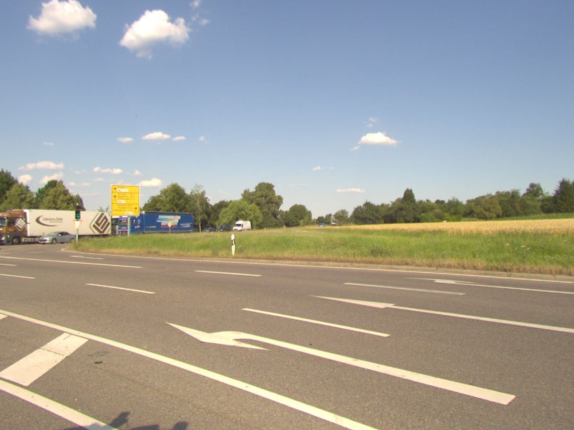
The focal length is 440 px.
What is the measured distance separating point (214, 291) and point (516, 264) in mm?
7898

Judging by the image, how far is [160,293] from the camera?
9.94 meters

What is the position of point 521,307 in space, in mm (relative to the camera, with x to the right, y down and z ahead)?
(3939, 1524, 7513)

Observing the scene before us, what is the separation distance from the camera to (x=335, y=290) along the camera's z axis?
32.5 feet

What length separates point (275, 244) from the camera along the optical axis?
22.3 meters

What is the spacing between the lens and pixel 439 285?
1040 cm

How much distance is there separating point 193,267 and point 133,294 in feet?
23.7

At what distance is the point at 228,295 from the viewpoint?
944 centimetres

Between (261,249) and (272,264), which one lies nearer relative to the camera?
(272,264)

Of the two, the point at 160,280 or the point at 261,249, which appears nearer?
the point at 160,280

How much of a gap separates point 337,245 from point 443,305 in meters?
11.9

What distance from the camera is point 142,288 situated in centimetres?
1102

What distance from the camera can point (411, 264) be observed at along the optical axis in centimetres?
1381

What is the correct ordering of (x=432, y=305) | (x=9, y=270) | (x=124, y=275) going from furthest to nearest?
(x=9, y=270), (x=124, y=275), (x=432, y=305)

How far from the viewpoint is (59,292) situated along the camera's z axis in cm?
1044

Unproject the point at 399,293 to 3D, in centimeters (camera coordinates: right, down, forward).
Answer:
(236, 161, 933)

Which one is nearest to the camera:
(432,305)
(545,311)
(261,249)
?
(545,311)

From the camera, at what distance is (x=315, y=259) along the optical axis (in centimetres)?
1649

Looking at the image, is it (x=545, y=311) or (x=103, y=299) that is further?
(x=103, y=299)

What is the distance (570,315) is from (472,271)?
5.61 metres

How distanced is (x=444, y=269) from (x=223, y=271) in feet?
23.5

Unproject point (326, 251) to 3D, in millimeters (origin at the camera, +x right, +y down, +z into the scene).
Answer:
(1674, 1531, 19173)

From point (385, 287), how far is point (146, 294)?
215 inches
